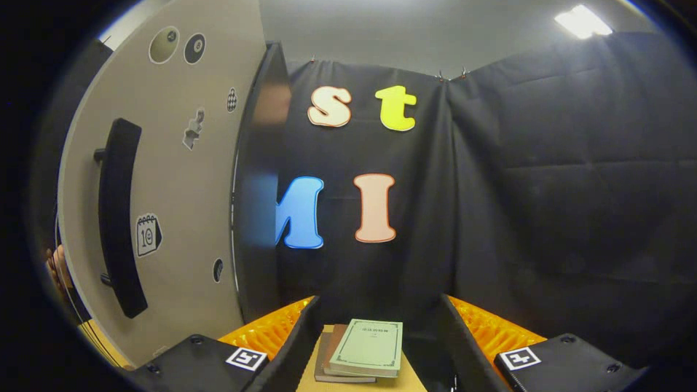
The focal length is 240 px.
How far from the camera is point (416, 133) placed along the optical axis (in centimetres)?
88.5

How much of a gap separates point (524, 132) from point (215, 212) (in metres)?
0.89

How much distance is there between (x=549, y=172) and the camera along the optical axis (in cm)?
51.9

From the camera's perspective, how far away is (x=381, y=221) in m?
0.81

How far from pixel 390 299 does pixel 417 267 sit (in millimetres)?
170

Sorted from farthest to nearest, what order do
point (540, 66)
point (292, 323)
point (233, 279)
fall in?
point (540, 66) > point (233, 279) > point (292, 323)

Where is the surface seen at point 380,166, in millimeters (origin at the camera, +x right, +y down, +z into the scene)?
(116, -124, 844)

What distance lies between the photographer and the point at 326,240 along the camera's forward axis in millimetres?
776

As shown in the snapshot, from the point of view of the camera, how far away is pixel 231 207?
0.36 metres

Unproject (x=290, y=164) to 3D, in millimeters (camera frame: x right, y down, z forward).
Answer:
(-205, -126, 799)

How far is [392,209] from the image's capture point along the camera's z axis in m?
0.82

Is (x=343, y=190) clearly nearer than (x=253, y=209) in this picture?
No

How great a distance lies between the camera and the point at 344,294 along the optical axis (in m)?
0.76

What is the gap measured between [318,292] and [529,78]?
1.21m

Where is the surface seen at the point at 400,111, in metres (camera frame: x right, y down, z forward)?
(0.210, -0.408, 0.902)

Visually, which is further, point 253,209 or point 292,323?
point 253,209

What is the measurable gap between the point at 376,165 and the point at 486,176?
409 millimetres

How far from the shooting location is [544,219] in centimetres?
51.7

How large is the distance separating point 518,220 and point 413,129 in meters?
0.57

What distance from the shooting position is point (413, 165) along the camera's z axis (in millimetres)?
853

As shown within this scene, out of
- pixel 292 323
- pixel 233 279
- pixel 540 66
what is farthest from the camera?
pixel 540 66

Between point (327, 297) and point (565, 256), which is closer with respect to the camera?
point (565, 256)

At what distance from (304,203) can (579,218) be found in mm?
877
